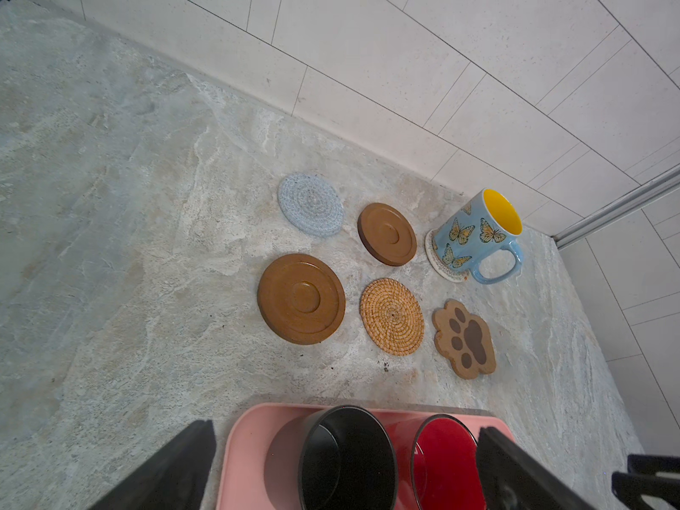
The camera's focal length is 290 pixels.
1. What's the distance from my viewpoint to the spot at <476, 369>? Reply in plain English.
In camera coordinates, the spot at <476, 369> has a depth of 42.4 cm.
2. Is the camera closer to the blue cup located at <477, 234> than to the spot at <214, 217>? True or false?
False.
3. what is distance of the paw coaster located at <464, 338> to the camera
Reply in plain English.
The depth of the paw coaster located at <464, 338> is 44.1 cm.
4. Is the distance from the camera to the whitish coaster located at <437, 264> smaller than the distance from the camera to the spot at <673, 491>? True or false?
False.
5. Camera distance of the spot at <262, 419>? Reply in plain English.
The spot at <262, 419> is at a depth of 27.1 cm.
6. How much distance separates the camera from the spot at <209, 182>? Reply in plain English.
The range from the camera to the spot at <209, 182> is 38.1 cm.
7. Tell me whether the spot at <314, 233> is closer to the camera than the spot at <401, 133>. True or false?
True.
8. So how far is the whitish coaster located at <437, 264> from the blue cup located at <477, 234>? Reply in plain English.
Taking depth into account, the whitish coaster located at <437, 264> and the blue cup located at <477, 234> are 8.5 cm apart.
